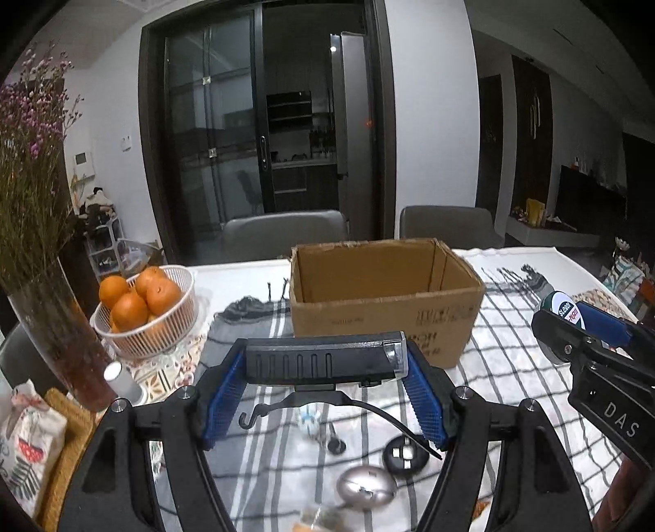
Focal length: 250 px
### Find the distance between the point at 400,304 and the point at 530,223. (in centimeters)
approx 276.1 cm

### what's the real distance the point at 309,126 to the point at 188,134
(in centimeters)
approx 223.3 cm

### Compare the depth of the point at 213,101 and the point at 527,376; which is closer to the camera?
It looks like the point at 527,376 is nearer.

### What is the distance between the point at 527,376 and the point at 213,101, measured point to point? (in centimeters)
It comes to 180.9 cm.

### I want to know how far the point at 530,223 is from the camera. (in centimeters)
Depth: 195.3 cm.

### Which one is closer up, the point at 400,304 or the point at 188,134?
the point at 400,304

